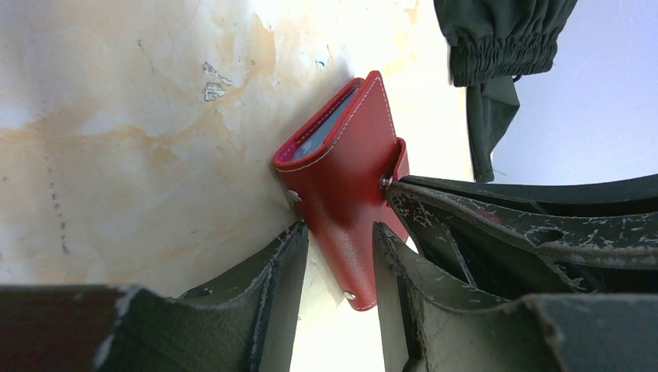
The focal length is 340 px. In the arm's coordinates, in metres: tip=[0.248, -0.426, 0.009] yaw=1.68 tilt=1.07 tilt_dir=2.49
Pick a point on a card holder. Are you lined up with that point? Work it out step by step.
Card holder: at (341, 159)
Spot straight below the gripper: (334, 229)
Error right in the picture: about -0.002 m
Error up in the picture: about 0.032 m
Picture right, in the arm's axes = (cos(yaw), sin(yaw)) = (cos(1.68), sin(1.68)) = (-0.109, 0.994)
Picture up, in the arm's axes = (-sin(yaw), cos(yaw)) = (-0.994, -0.109)
Move = error right * picture right + error up * picture up = -0.002 * (-0.109, 0.994) + 0.032 * (-0.994, -0.109) = (-0.032, -0.005) m
Target = tip + move = (0.248, -0.426) + (-0.032, -0.005) = (0.216, -0.431) m
Distance to move = sqrt((-0.032)^2 + (-0.005)^2) = 0.032 m
Lined up (within 0.02 m)? 0.032 >= 0.02, so no
